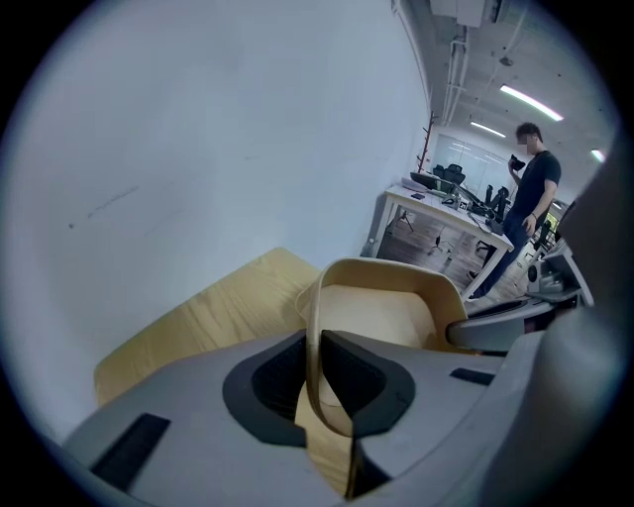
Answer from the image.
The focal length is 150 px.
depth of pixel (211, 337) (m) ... 0.214
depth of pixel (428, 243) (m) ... 1.884
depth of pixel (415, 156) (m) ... 1.573
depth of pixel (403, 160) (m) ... 1.183
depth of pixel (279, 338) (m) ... 0.090
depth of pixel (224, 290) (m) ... 0.294
